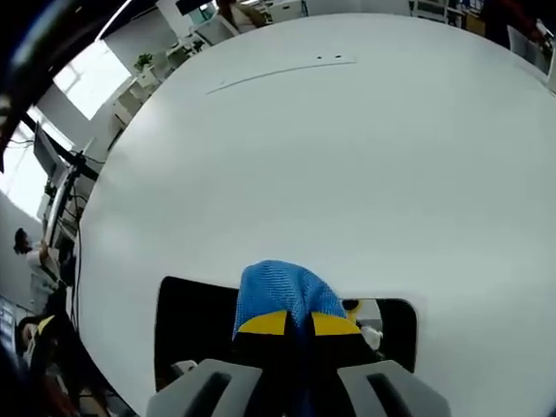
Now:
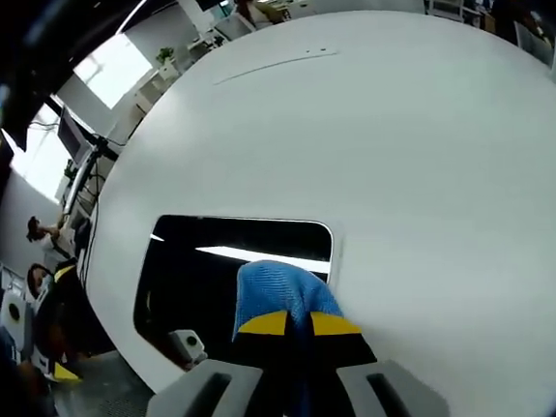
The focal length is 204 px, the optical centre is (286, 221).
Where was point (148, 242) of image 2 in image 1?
[154, 311]
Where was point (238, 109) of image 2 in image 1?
[250, 128]
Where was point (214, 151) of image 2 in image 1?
[228, 188]
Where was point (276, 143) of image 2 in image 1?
[323, 185]
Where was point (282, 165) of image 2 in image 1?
[342, 221]
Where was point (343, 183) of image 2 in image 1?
[422, 248]
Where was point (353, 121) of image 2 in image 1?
[413, 158]
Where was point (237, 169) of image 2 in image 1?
[273, 222]
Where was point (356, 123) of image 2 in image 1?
[416, 161]
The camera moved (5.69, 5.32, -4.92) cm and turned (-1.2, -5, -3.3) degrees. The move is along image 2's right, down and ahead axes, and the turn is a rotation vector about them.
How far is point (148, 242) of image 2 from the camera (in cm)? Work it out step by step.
Match in image 1: (154, 311)
Lens distortion: too large to triangulate
Depth ~ 22.4 cm
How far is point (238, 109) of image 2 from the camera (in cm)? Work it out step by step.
Match in image 1: (250, 128)
Lens distortion: too large to triangulate
Depth ~ 27.1 cm
